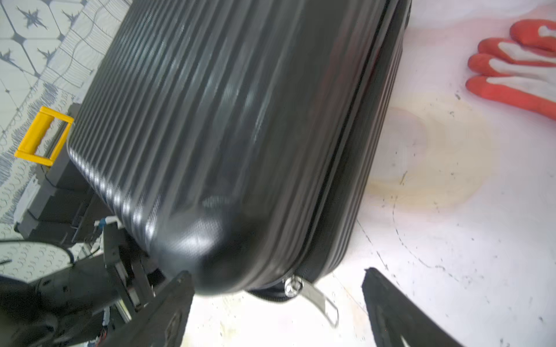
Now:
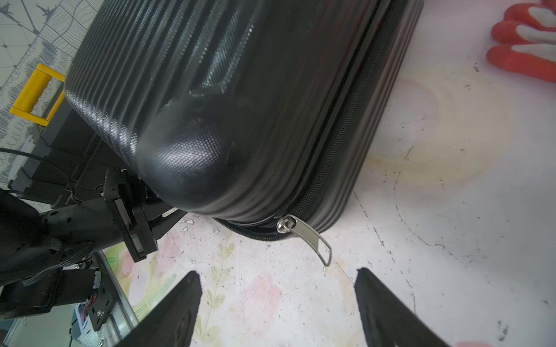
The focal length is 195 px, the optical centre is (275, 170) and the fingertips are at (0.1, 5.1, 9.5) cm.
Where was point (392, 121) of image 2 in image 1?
[386, 148]
